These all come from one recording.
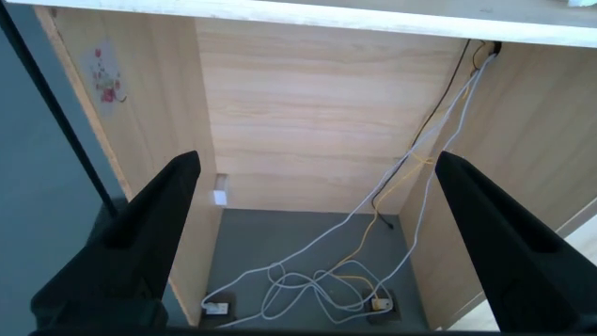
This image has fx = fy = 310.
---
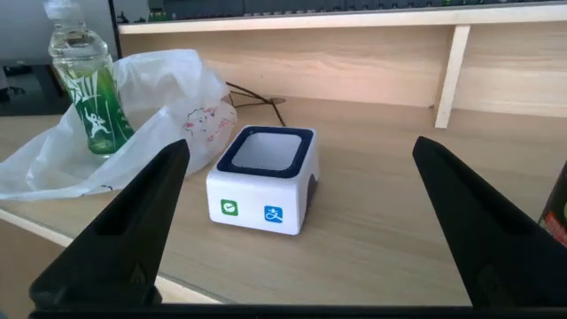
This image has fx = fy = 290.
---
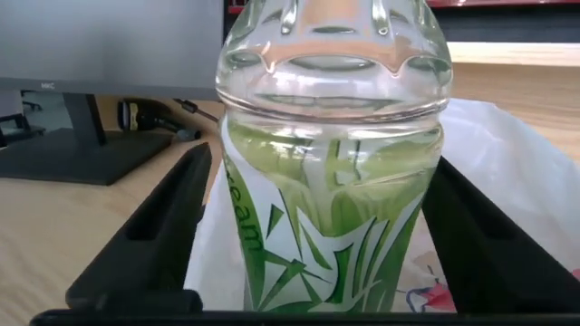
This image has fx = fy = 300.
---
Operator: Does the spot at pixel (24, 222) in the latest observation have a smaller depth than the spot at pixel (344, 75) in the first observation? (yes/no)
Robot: yes
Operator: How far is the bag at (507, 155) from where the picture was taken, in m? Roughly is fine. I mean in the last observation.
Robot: 0.20 m
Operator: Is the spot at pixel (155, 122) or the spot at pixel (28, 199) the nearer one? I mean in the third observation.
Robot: the spot at pixel (28, 199)
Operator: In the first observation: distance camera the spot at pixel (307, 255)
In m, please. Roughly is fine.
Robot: 1.18 m
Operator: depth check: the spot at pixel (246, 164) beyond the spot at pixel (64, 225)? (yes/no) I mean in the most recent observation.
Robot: no
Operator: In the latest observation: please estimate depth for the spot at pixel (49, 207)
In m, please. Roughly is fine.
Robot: 0.34 m
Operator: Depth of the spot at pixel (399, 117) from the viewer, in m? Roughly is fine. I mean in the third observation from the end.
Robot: 0.99 m
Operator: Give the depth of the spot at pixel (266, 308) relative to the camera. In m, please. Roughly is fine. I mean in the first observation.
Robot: 1.05 m
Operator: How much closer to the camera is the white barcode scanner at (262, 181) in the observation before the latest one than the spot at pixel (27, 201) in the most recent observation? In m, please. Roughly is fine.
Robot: 0.09 m
